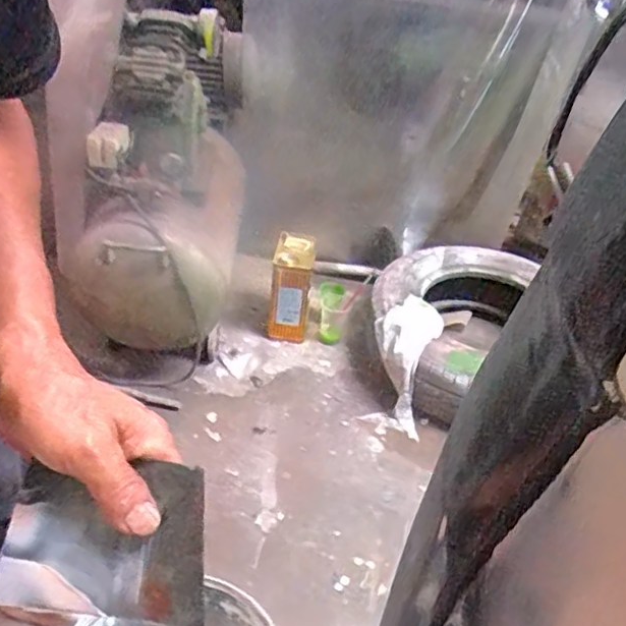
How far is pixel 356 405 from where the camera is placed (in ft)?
5.036

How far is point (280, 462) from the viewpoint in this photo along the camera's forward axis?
1.402 metres

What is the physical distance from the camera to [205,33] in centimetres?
133.3

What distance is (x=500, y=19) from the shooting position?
1649mm

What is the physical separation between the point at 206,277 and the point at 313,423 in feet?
1.527

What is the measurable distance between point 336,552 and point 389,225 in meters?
0.977

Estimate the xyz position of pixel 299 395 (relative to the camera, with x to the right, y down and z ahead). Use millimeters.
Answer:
(-33, 208, 1553)

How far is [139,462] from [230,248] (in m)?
1.027

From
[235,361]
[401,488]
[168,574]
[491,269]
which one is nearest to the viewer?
[168,574]

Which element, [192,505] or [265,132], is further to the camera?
[265,132]

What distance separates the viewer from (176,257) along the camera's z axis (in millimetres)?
1247

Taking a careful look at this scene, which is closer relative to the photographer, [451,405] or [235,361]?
[451,405]

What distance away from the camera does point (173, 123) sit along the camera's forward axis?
1244 mm

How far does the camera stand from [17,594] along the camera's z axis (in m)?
0.345

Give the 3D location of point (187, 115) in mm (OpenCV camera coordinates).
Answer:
(-256, -404, 1283)

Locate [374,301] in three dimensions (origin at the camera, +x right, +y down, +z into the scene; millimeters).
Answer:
(161, -29, 1632)

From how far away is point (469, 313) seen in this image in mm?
1841

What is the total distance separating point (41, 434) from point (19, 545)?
0.078 metres

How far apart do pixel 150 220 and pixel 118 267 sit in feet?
0.407

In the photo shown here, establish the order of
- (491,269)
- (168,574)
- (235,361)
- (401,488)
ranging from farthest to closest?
(491,269) > (235,361) > (401,488) > (168,574)

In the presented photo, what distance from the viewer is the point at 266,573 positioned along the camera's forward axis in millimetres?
1155

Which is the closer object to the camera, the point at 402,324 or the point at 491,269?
the point at 402,324

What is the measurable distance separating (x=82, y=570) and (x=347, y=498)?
3.404 feet
